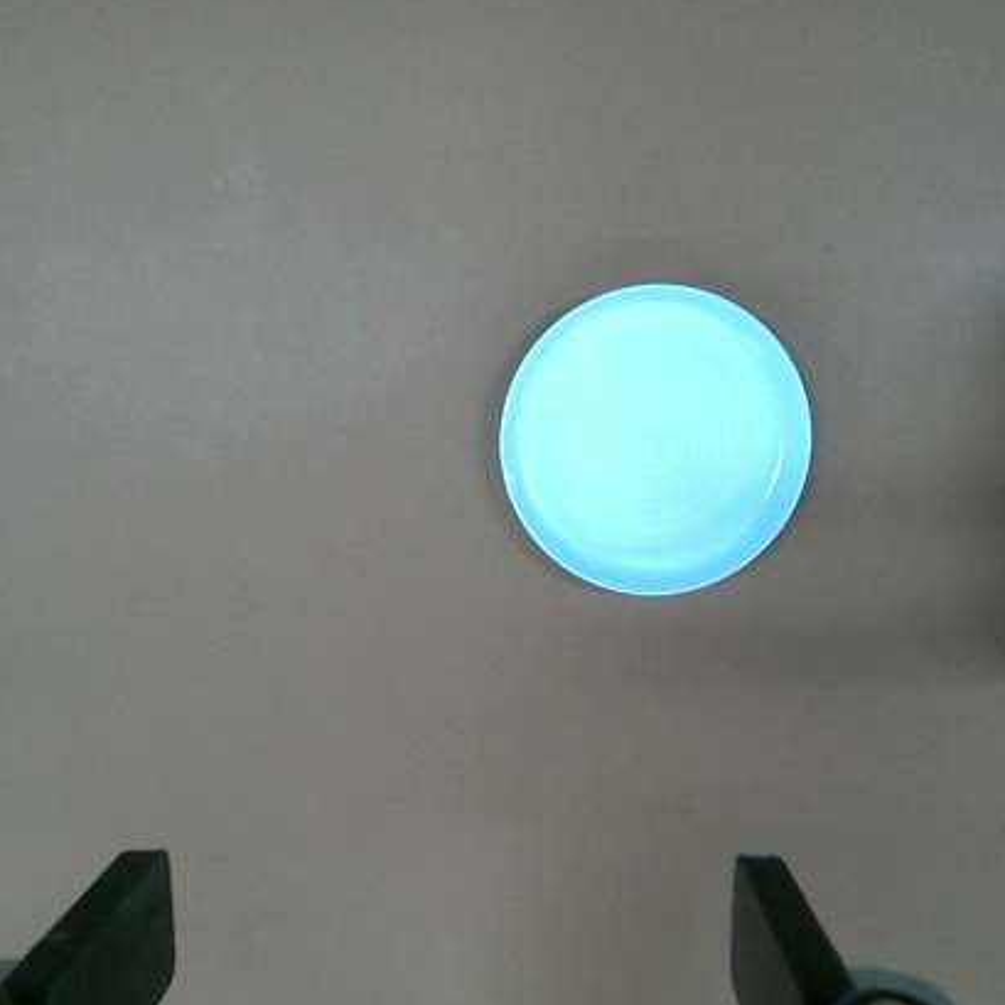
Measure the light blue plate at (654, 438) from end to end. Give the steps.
True size ≈ 18.4 cm
Edges: (656, 286), (656, 593)
Apparent size = 593 − 286 = 307 px
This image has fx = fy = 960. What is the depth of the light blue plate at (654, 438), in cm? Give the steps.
Distance = focal length × true size ÷ apparent size = 960 × 18.4 ÷ 307 = 57.5 cm
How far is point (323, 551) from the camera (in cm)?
60.7
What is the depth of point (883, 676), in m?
0.604
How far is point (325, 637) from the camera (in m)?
0.617
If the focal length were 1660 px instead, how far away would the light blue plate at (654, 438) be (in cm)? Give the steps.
Distance = focal length × true size ÷ apparent size = 1660 × 18.4 ÷ 307 = 99.5 cm
